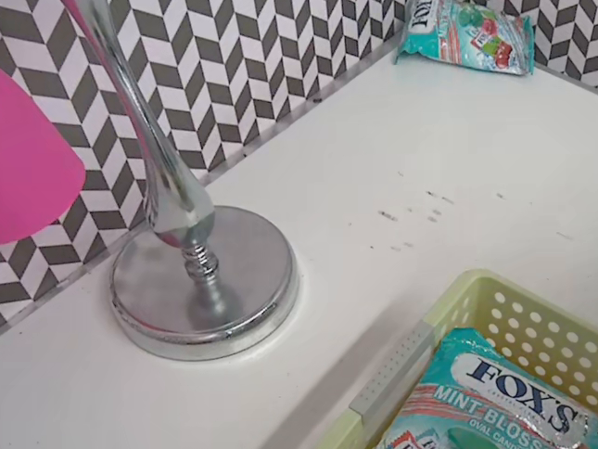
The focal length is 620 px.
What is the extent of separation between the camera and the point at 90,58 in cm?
54.9

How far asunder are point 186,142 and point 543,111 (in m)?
0.371

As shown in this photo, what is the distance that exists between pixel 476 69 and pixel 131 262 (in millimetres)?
424

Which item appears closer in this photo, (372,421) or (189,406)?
(372,421)

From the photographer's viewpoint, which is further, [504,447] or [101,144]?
[101,144]

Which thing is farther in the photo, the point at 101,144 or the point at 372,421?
the point at 101,144

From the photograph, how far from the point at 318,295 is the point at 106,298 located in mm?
175

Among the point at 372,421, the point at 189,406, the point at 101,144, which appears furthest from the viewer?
the point at 101,144

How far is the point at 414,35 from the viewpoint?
74.1 cm

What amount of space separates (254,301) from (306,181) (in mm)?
170

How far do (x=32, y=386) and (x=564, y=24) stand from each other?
2.189 ft

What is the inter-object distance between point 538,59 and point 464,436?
587mm

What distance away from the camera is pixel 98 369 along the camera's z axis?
0.512 metres

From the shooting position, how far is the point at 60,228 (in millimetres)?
571

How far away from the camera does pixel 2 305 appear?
1.815ft

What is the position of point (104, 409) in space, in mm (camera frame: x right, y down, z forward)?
(-140, 133, 486)

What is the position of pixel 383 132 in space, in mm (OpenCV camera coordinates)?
(96, -87, 686)

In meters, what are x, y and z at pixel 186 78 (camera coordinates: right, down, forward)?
(-0.088, -0.111, 0.614)

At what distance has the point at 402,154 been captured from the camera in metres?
0.659

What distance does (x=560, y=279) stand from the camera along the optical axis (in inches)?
20.45

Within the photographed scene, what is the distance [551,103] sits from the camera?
0.684 m

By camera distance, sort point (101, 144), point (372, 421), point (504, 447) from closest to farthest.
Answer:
point (504, 447), point (372, 421), point (101, 144)

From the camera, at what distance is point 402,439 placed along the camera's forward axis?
0.358m
